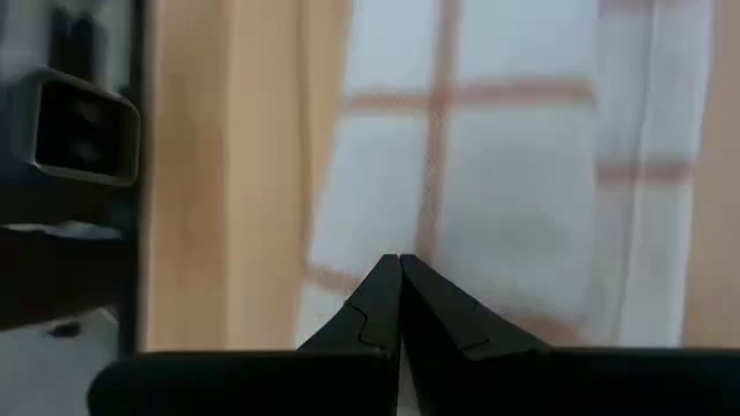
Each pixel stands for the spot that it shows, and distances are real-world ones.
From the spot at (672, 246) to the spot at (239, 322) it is 15.4 centimetres.
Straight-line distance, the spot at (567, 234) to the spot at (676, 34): 6.9 centimetres.
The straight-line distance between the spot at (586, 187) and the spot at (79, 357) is 23.8 centimetres.
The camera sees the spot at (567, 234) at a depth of 11.4 centimetres.
